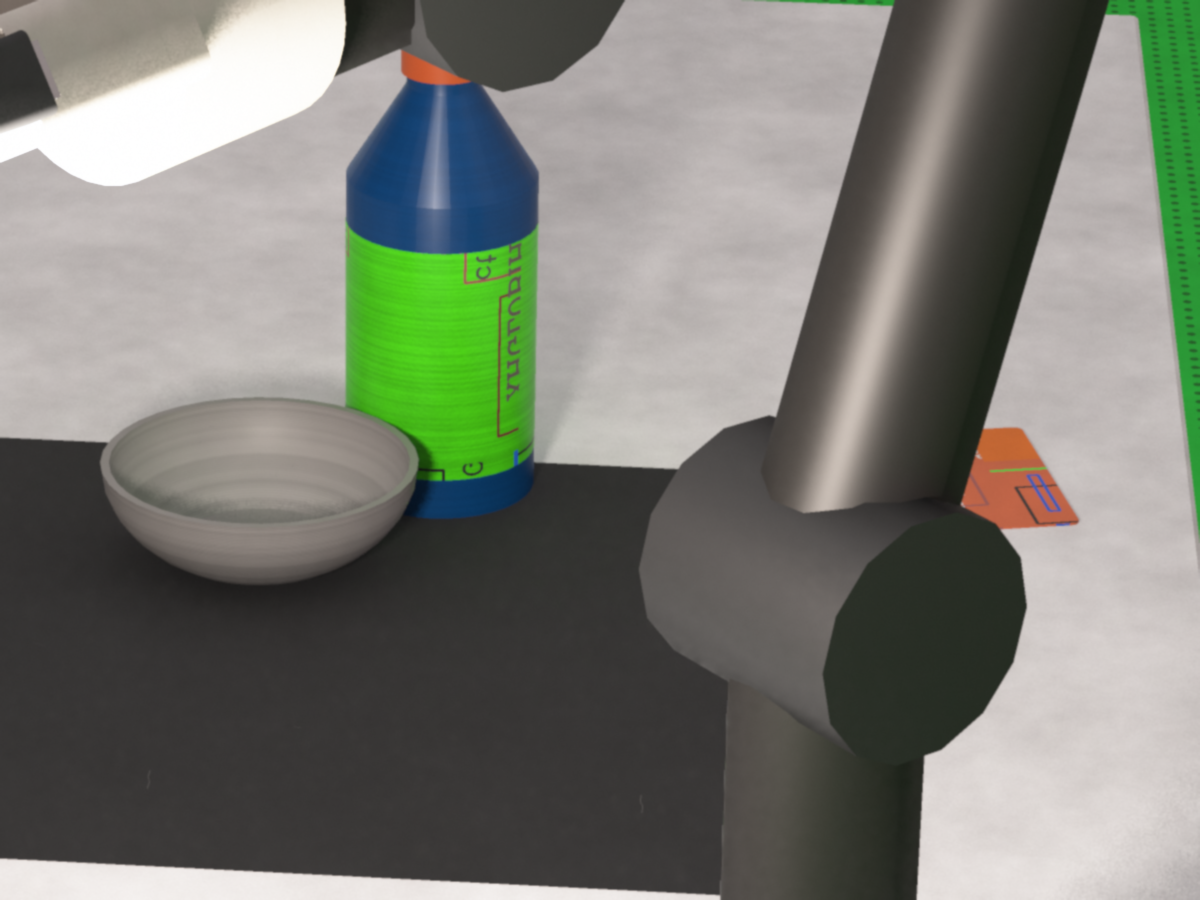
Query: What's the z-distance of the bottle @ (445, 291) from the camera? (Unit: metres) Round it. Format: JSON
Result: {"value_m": 1.8}
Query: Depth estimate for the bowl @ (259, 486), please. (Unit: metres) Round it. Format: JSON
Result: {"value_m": 1.8}
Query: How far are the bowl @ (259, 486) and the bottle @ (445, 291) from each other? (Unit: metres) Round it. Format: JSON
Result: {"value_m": 0.1}
